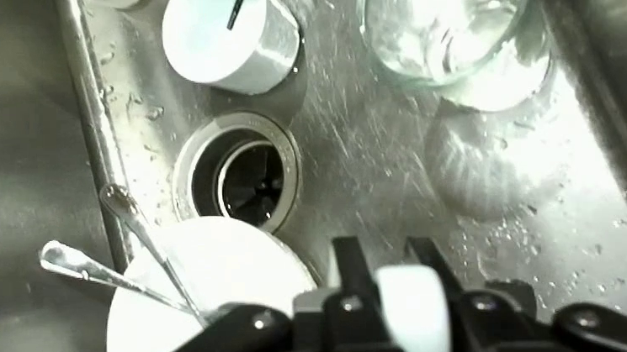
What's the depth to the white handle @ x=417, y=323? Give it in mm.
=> Maybe 129mm.
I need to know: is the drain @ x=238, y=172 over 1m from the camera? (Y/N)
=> N
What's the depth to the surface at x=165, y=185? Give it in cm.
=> 52.0cm or so.
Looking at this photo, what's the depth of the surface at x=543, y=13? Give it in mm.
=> It's roughly 402mm from the lens.
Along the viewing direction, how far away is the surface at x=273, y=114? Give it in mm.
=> Roughly 487mm.
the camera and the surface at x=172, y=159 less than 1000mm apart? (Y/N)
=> Y
